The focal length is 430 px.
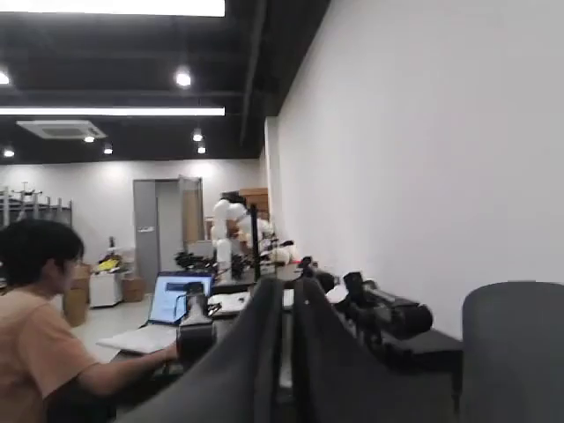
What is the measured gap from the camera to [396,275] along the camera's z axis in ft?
6.19

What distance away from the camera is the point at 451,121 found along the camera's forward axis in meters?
1.37

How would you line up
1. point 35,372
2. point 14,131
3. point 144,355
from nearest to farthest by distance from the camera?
point 35,372, point 144,355, point 14,131

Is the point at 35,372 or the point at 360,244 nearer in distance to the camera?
the point at 35,372

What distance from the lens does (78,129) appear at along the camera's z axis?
19.555 ft

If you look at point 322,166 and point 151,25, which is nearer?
point 322,166

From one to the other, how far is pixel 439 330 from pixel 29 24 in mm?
3882

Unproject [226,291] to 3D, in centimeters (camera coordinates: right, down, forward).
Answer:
(-36.1, 63.7, 280.8)

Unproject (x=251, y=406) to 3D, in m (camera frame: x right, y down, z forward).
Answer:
(-0.004, 0.030, 0.062)

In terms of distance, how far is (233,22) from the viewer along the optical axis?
13.129 feet

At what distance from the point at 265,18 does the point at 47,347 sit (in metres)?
3.13

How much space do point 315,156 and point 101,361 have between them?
2.19m

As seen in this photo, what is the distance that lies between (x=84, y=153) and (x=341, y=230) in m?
5.12

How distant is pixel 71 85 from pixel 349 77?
3786 millimetres

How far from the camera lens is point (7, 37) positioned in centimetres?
378.7

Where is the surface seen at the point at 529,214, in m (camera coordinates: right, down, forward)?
(0.604, 0.054, 1.077)

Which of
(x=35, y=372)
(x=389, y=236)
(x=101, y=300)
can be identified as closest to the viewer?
(x=35, y=372)

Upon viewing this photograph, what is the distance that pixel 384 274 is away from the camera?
2014 mm

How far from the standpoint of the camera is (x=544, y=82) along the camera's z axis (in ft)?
3.27

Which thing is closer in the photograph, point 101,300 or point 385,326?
point 385,326

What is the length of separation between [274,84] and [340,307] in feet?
12.68

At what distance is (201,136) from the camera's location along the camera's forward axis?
6.82 m

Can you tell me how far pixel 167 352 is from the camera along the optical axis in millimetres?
1320
